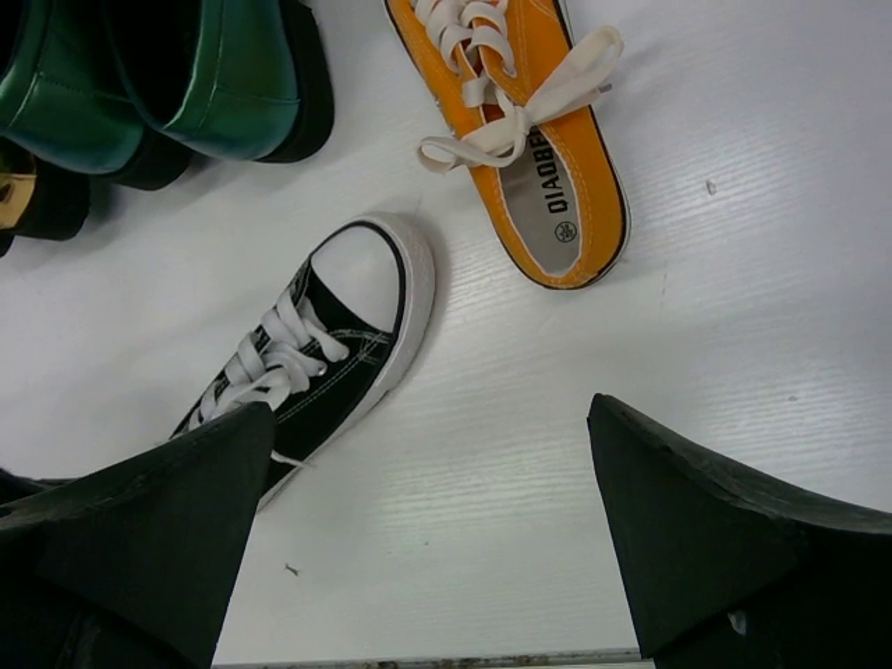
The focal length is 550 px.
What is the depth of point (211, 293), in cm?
40.4
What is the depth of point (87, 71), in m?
0.287
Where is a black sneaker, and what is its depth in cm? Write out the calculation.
Location: (339, 340)
Edge pixels: (268, 312), (380, 401)
Apparent span = √((380 - 268)² + (401 - 312)²) = 143 px
Physical span ≈ 8.7 cm
Depth = focal length · physical span / apparent span = 550 · 8.7 / 143 = 33.5 cm
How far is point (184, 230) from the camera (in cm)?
40.7
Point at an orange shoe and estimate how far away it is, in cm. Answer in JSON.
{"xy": [509, 84], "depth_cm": 24.6}
